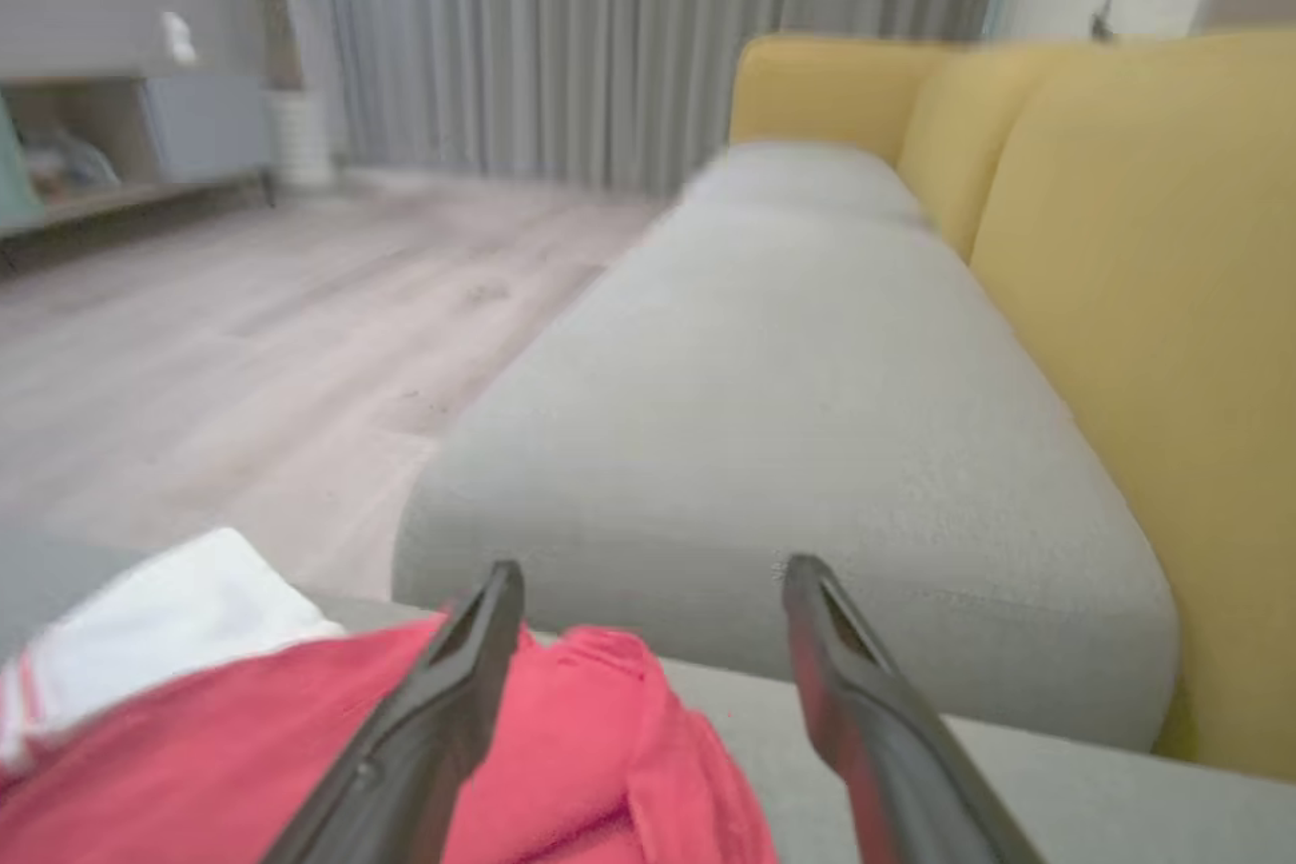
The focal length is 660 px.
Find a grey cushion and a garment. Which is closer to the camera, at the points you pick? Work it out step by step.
Grey cushion: pixel (782, 399), depth ≈ 54.2 cm
Garment: pixel (92, 849), depth ≈ 17.8 cm
Comparison: 17.8 < 54.2
Closer: garment
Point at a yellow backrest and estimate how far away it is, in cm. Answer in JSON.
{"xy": [1233, 262], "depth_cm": 49.2}
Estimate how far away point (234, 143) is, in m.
2.260
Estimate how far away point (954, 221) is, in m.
1.278
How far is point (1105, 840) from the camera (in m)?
0.237
